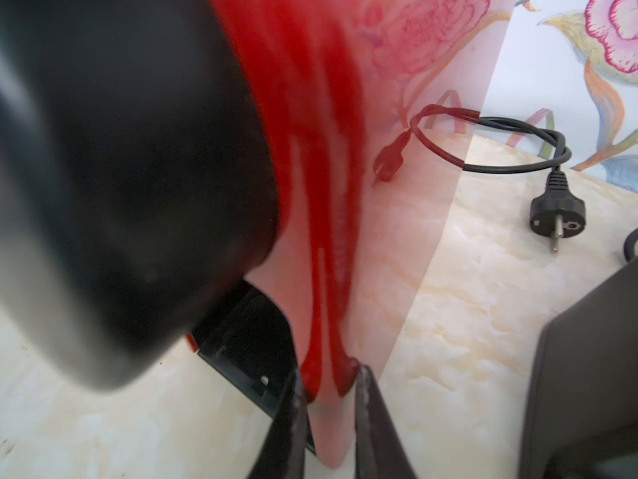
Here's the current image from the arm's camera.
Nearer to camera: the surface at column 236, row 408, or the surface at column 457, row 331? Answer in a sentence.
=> In this photo, of the surface at column 236, row 408 and the surface at column 457, row 331, the one closer to the camera is the surface at column 236, row 408.
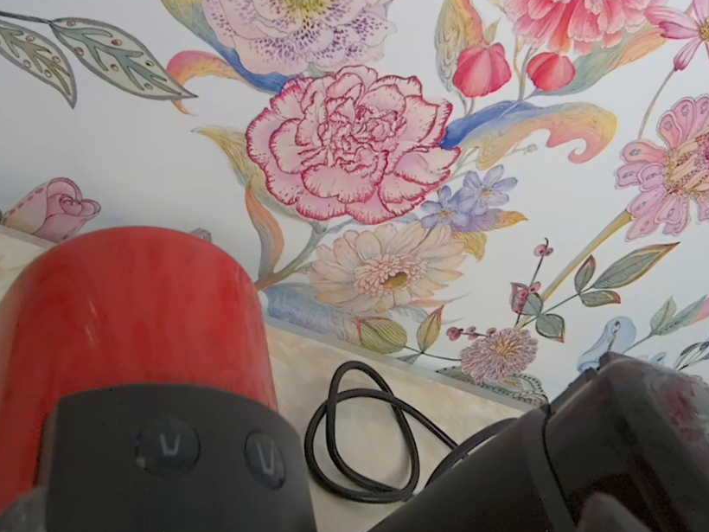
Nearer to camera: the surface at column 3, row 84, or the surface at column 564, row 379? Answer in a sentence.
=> In this photo, of the surface at column 3, row 84 and the surface at column 564, row 379, the one closer to the camera is the surface at column 3, row 84.
